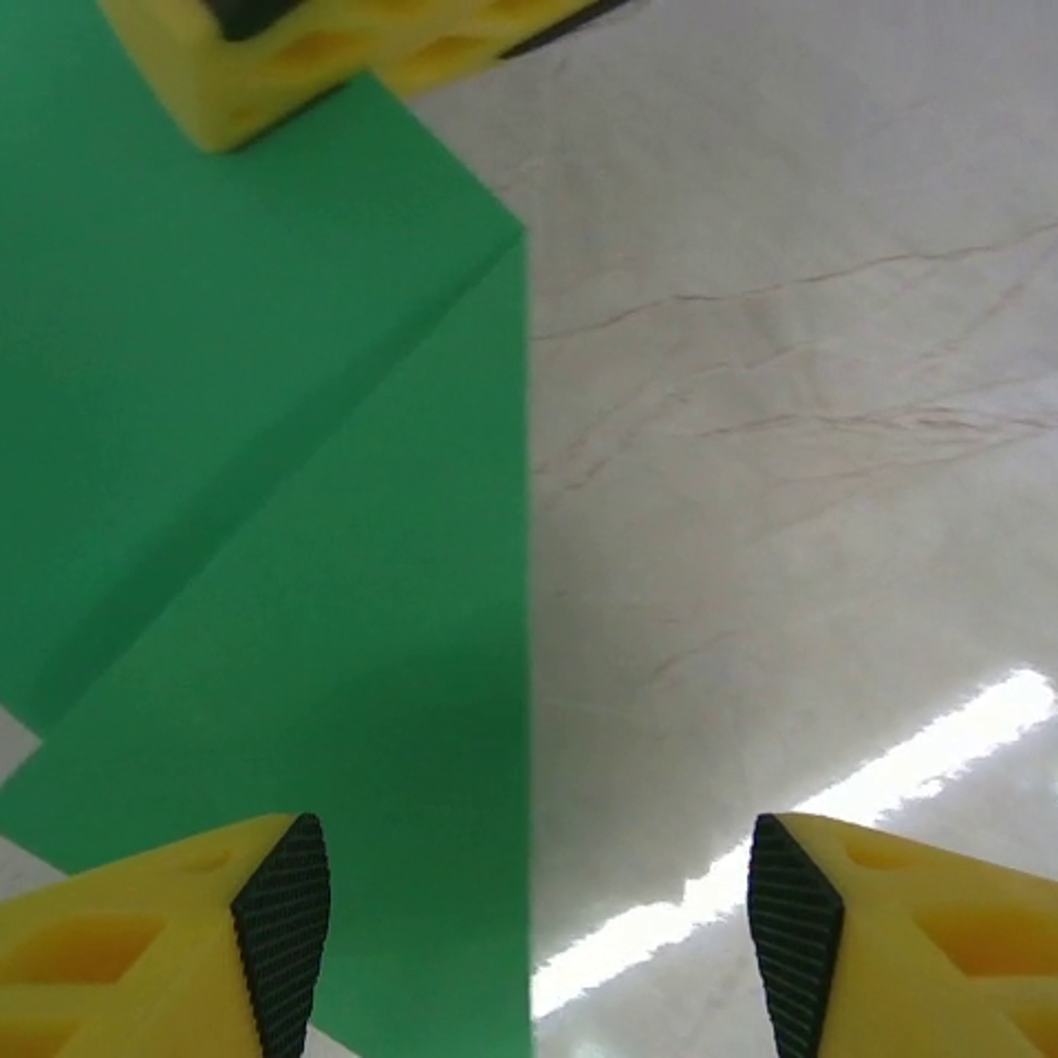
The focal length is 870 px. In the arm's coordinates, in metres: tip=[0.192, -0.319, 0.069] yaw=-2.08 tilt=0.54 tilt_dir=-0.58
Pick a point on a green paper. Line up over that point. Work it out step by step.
Green paper: at (124, 252)
Going straight down, the gripper lands at: (521, 769)
Error right in the image: about -0.048 m
Error up in the image: about 0.070 m
Image right, in the arm's axes = (cos(yaw), sin(yaw)) = (cos(-2.08), sin(-2.08)) = (-0.487, -0.873)
Image up, in the arm's axes = (-sin(yaw), cos(yaw)) = (0.873, -0.487)
Move = error right * image right + error up * image up = -0.048 * (-0.487, -0.873) + 0.070 * (0.873, -0.487) = (0.084, 0.008) m
New position = tip + move = (0.192, -0.319) + (0.084, 0.008) = (0.276, -0.311) m
Distance to move = sqrt(0.084^2 + 0.008^2) = 0.084 m
Lined up already (within 0.02 m)? 0.084 >= 0.02, so no
